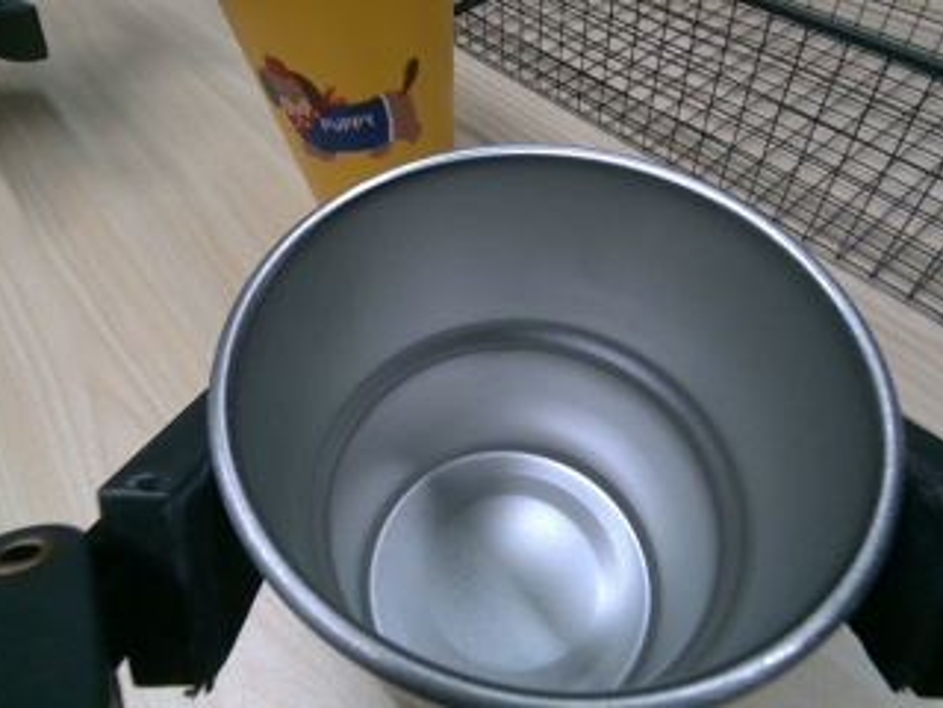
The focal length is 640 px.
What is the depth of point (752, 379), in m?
0.09
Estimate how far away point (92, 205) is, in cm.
29.2
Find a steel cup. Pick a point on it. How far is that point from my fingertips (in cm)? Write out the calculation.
Where the fingertips would meet: pixel (515, 403), depth: about 11.2 cm
Steel cup: pixel (549, 443), depth: about 12.6 cm
Forward = object depth - fingertip depth = 12.6 - 11.2 = 1.4 cm
Right of the fingertips: about 0.8 cm
Down from the fingertips: about 0.9 cm
Total distance = sqrt(forward^2 + right^2 + down^2) = sqrt(1.4^2 + 0.8^2 + 0.9^2) = 1.8 cm
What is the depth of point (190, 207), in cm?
28.6
